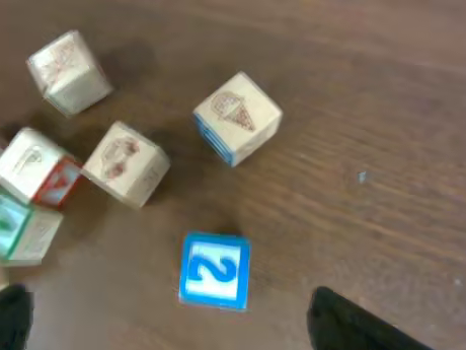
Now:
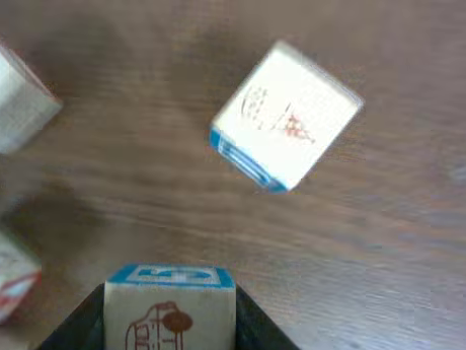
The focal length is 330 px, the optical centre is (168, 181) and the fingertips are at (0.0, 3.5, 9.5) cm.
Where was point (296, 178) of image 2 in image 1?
[240, 150]
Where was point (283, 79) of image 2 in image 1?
[239, 90]
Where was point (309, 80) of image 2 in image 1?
[253, 92]
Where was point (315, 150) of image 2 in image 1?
[252, 134]
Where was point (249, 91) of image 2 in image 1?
[218, 94]
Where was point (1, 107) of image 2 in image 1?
[75, 79]
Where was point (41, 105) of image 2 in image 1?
[98, 85]
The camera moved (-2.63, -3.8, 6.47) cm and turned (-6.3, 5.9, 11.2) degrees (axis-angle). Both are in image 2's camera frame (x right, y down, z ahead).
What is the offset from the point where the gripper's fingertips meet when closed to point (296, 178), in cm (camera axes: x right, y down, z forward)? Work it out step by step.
Match in image 1: (240, 150)
Lens distortion: small
Without the rotation = (240, 150) rotated by (6.3, -5.9, -11.2) degrees = (195, 104)
Shift in x = 195 − 296 = -101 px
Pixels from centre = 195 − 168 = 27 px
Depth = (focal length × move right − pixels from centre × move ahead) ÷ shift = (330 × (-2.63) − 27 × 6.47) ÷ (-101) = (-867.9 − 174.69) ÷ (-101) = -1042.59 ÷ (-101) = 10.3 cm
Right of the camera = (x − centre x) × depth ÷ focal length = (296 − 168) × 10.3 ÷ 330 = 4.0 cm
Down from the camera = (y − centre y) × depth ÷ focal length = (178 − 181) × 10.3 ÷ 330 = -0.1 cm
Offset = (right, down, depth) − fingertips = (4.0, -0.1, 10.3) − (0.0, 3.5, 9.5) = (4.0, -3.6, 0.8) cm
Is that point where the fingertips would close? no
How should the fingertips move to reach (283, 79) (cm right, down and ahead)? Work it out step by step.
Match in image 1: (239, 90)
Lens distortion: small
Without the rotation = (239, 90) rotated by (6.3, -5.9, -11.2) degrees = (183, 42)
Shift in x = 183 − 283 = -100 px
Pixels from centre = 183 − 168 = 15 px
Depth = (focal length × move right − pixels from centre × move ahead) ÷ shift = (330 × (-2.63) − 15 × 6.47) ÷ (-100) = (-867.9 − 97.05) ÷ (-100) = -964.95 ÷ (-100) = 9.6 cm
Right of the camera = (x − centre x) × depth ÷ focal length = (283 − 168) × 9.6 ÷ 330 = 3.3 cm
Down from the camera = (y − centre y) × depth ÷ focal length = (79 − 181) × 9.6 ÷ 330 = -3.0 cm
Offset = (right, down, depth) − fingertips = (3.3, -3.0, 9.6) − (0.0, 3.5, 9.5) = (3.3, -6.5, 0.1) cm
Is that point where the fingertips would close? no
